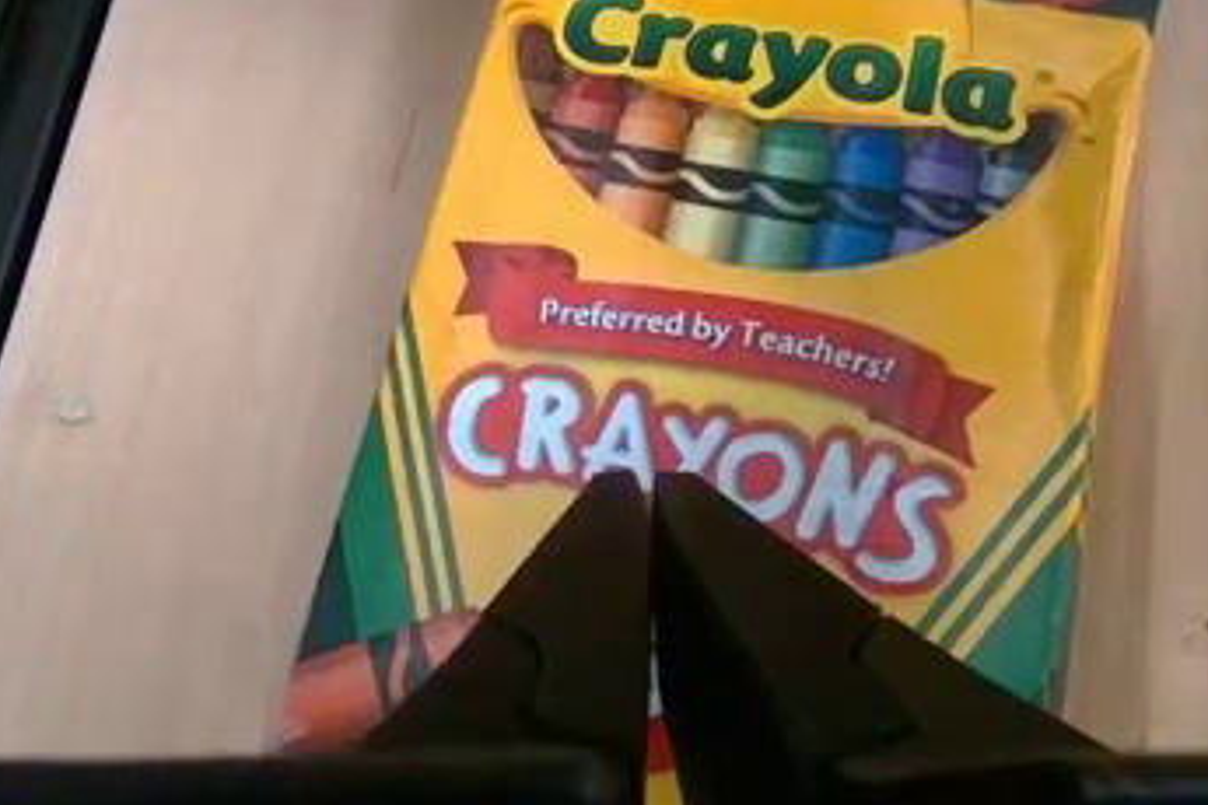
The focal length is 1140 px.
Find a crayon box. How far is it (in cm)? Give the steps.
Location: (765, 278)
Edge pixels: (416, 280), (1098, 380)
Span in pixels = √((1098 - 416)² + (380 - 280)²) = 689 px
True span ≈ 7.1 cm
Depth = focal length × true span / span in pixels = 1140 × 7.1 / 689 = 11.7 cm
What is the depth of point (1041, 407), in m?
0.11
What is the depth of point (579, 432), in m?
0.12
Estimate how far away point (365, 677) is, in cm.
11.4
